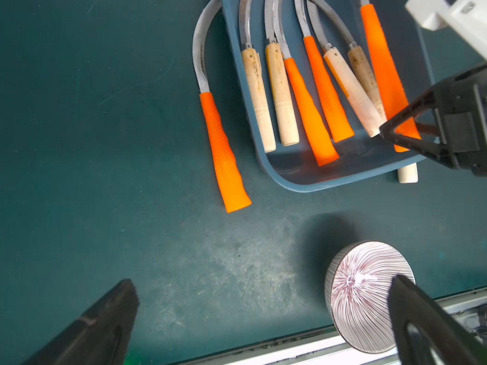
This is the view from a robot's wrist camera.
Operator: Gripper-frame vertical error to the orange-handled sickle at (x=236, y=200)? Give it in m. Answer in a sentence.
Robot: The gripper's vertical error to the orange-handled sickle at (x=236, y=200), expressed in its own frame, is 0.080 m down.
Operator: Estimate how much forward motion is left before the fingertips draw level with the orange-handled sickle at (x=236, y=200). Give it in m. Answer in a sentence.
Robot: Counting only the direction the gripper points, the orange-handled sickle at (x=236, y=200) is ahead of the jaw tips by 0.178 m.
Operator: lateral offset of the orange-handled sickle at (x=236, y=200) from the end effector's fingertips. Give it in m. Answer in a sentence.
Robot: The side-to-side move that centers the gripper on the orange-handled sickle at (x=236, y=200) is 0.021 m left.
